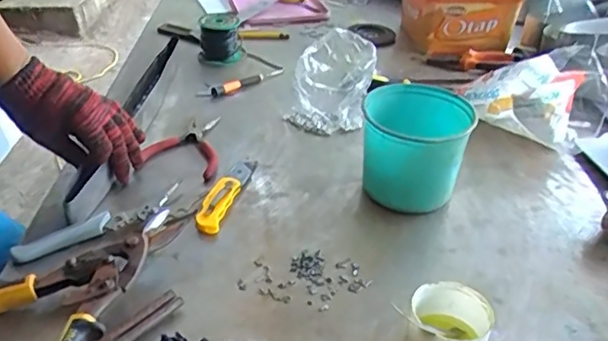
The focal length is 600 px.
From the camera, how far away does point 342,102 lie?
2.579 feet

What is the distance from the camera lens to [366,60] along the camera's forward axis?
73.0 centimetres

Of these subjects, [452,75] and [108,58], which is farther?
[108,58]

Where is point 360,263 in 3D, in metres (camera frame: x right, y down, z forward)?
(0.057, 0.094, 0.604)

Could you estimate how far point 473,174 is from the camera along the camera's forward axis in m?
0.735

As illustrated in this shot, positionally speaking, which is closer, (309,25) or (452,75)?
(452,75)

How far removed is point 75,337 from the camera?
0.464 metres

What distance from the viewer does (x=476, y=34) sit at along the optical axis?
3.258 ft

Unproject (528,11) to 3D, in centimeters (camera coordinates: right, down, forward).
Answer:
(41.5, -29.6, 110.7)

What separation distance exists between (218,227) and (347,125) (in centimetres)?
26.0

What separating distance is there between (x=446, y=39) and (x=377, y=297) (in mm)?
586

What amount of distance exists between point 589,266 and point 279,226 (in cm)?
32.4

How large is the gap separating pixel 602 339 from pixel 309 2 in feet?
2.928

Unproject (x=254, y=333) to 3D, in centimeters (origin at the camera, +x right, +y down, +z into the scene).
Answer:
(-4.2, 14.1, 51.6)

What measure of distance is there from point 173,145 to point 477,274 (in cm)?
40.3

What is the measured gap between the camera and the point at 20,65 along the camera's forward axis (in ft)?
2.014

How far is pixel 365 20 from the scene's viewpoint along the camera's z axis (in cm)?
120.7

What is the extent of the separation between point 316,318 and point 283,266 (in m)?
0.070

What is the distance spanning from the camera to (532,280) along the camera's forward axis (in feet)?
1.991

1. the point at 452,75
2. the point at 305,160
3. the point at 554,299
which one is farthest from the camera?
the point at 452,75

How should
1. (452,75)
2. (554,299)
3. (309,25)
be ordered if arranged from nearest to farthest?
(554,299) → (452,75) → (309,25)

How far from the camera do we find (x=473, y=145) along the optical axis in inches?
30.99
